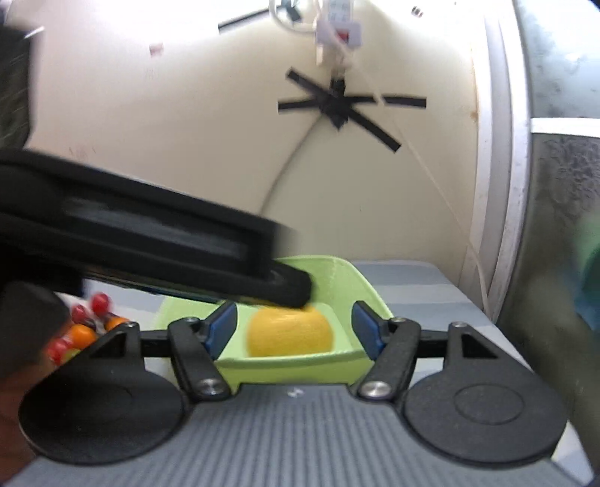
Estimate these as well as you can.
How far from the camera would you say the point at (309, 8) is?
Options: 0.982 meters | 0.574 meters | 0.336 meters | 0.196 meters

0.336 meters

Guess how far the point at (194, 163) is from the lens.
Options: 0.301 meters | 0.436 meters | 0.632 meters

0.436 meters

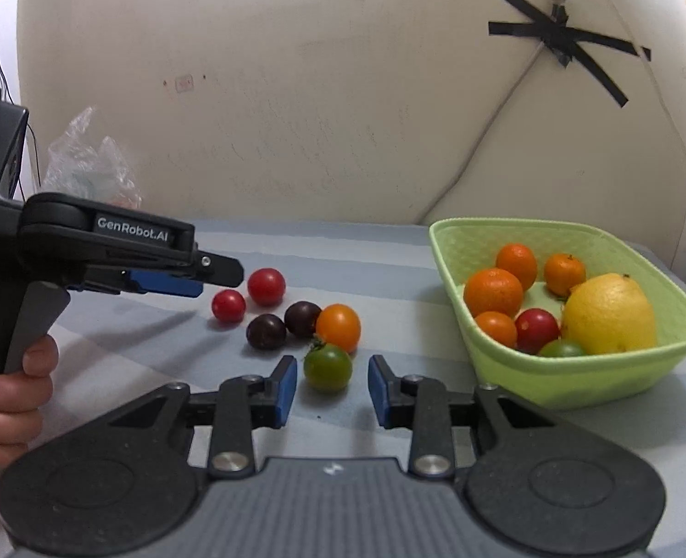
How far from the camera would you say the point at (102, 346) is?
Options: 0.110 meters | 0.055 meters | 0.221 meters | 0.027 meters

0.221 meters

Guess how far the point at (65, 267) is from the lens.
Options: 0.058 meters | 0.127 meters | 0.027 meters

0.127 meters

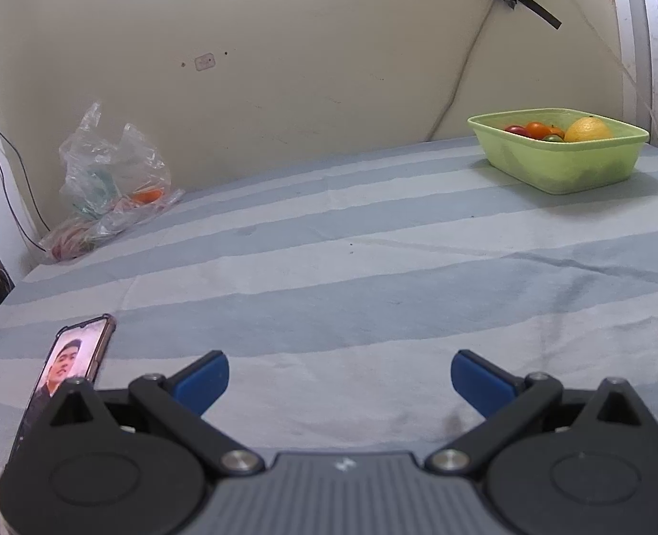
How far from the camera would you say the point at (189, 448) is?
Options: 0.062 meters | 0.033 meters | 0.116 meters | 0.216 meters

0.062 meters

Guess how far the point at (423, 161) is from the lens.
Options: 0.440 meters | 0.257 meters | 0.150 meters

0.440 meters

